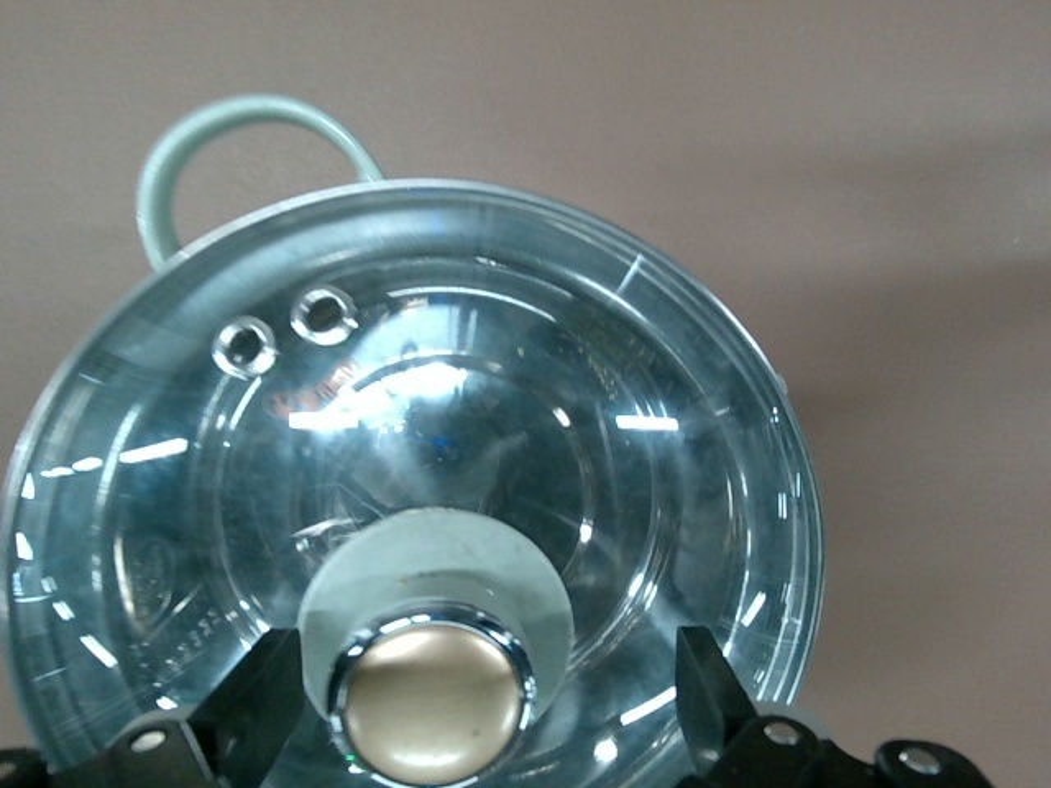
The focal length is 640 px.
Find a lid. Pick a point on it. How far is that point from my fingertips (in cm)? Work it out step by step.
Where the fingertips would meet: pixel (490, 641), depth: about 16.4 cm
Lid: pixel (373, 352), depth: about 25.2 cm
Ahead = object depth - fingertip depth = 25.2 - 16.4 = 8.8 cm
Right of the fingertips: about -5.2 cm
Down from the fingertips: about -8.2 cm
Total distance = sqrt(ahead^2 + right^2 + down^2) = sqrt(8.8^2 + (-5.2)^2 + (-8.2)^2) = 13.1 cm
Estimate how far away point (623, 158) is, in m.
0.316
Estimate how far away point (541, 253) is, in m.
0.192
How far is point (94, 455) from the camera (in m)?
0.182
